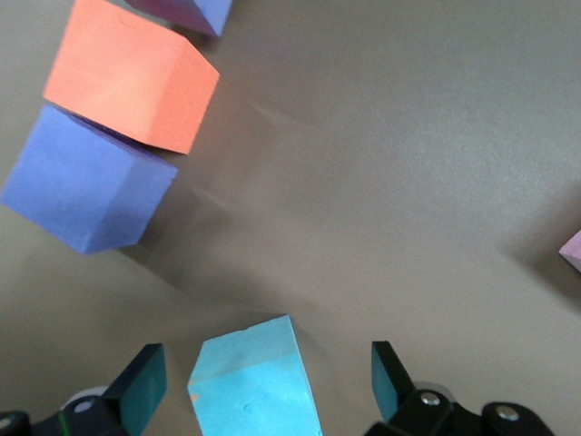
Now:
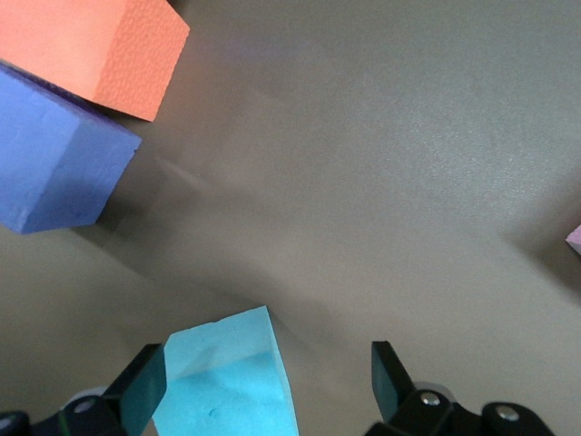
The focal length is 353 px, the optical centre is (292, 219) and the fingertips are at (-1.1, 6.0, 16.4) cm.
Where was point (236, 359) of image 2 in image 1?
[264, 362]
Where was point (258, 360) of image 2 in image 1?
[283, 363]
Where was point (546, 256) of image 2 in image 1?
[542, 267]
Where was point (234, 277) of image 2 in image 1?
[260, 289]
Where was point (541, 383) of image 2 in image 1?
[542, 385]
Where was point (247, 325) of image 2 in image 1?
[272, 332]
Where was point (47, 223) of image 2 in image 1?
[103, 245]
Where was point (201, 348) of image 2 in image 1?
[232, 352]
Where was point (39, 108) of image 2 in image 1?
[101, 150]
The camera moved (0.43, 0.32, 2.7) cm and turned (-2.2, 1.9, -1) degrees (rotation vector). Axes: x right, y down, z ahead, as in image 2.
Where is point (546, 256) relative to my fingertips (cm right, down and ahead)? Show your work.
In image 1: (542, 267)
Lens distortion: small
Corrected for the turn = (542, 267) rotated by (2.2, -1.9, 1) degrees = (523, 256)
Shift in x = 523 - 546 = -23 px
Pixels from centre = 523 - 292 = 231 px
Depth = (focal length × move right - pixels from centre × move ahead) / shift = (353 × 0.43 - 231 × 2.7) / (-23) = (151.79 - 623.7) / (-23) = -471.91 / (-23) = 20.5 cm
Right of the camera ≈ 15.0 cm
Down from the camera ≈ 2.2 cm
From the fingertips = (right, down, depth) - fingertips = (15.0, 2.2, 20.5) - (-1.1, 6.0, 16.4) = (16.1, -3.8, 4.1) cm
Is that point where the fingertips would close? no
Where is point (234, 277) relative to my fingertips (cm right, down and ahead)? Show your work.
In image 1: (260, 289)
Lens distortion: small
Corrected for the turn = (260, 289) rotated by (2.2, -1.9, 1) degrees = (247, 275)
Shift in x = 247 - 234 = 13 px
Pixels from centre = 247 - 292 = -45 px
Depth = (focal length × move right - pixels from centre × move ahead) / shift = (353 × 0.43 - (-45) × 2.7) / 13 = (151.79 - (-121.5)) / 13 = 273.29 / 13 = 21.0 cm
Right of the camera = (x - centre x) × depth / focal length = (234 - 292) × 21.0 / 353 = -3.5 cm
Down from the camera = (y - centre y) × depth / focal length = (277 - 219) × 21.0 / 353 = 3.5 cm
From the fingertips = (right, down, depth) - fingertips = (-3.5, 3.5, 21.0) - (-1.1, 6.0, 16.4) = (-2.4, -2.5, 4.6) cm
Is that point where the fingertips would close? no
